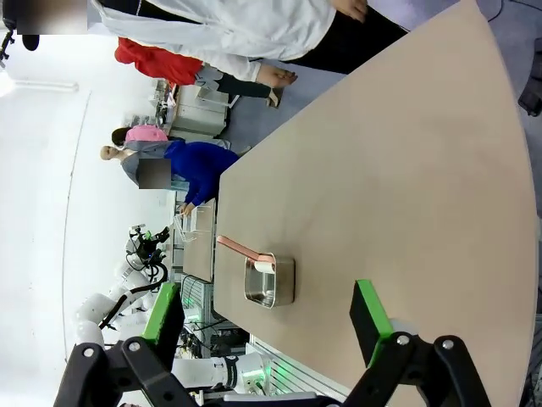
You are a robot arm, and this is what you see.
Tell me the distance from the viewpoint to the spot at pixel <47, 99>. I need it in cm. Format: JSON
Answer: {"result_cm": 398.0}
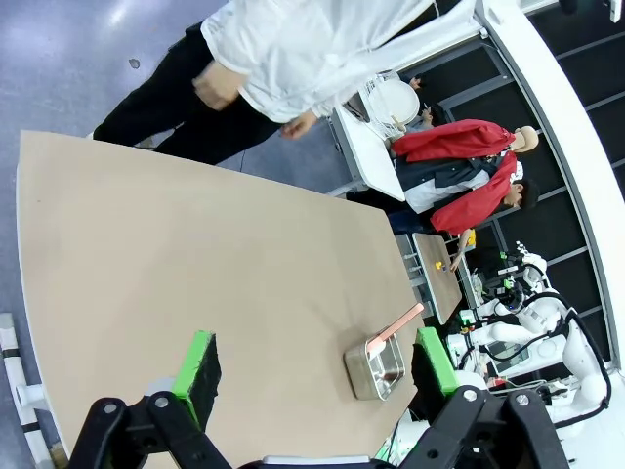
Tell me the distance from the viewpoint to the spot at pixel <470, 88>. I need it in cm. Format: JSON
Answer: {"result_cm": 407.9}
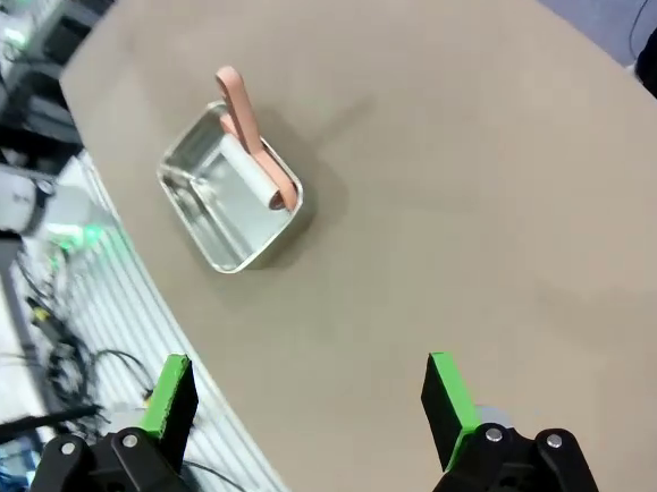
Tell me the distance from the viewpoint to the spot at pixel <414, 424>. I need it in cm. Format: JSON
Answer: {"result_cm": 37.8}
